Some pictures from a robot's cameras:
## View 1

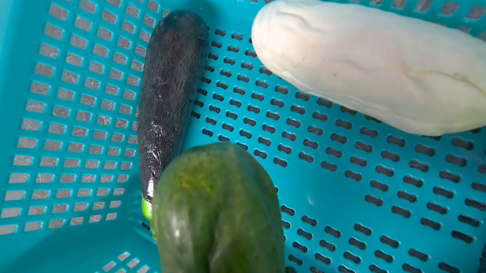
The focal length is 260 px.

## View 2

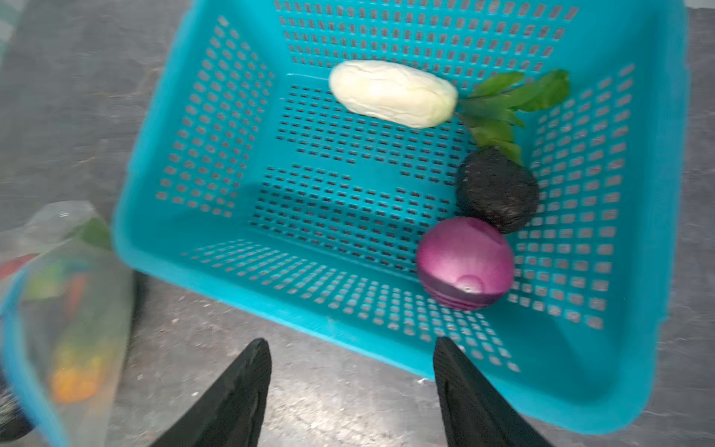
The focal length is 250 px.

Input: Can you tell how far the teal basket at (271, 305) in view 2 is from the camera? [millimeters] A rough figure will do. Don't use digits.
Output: one hundred sixty-two millimetres
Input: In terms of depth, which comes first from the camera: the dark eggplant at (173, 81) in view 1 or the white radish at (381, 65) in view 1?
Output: the white radish
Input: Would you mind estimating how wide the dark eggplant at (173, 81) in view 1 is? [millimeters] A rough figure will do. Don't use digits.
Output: thirty-six millimetres
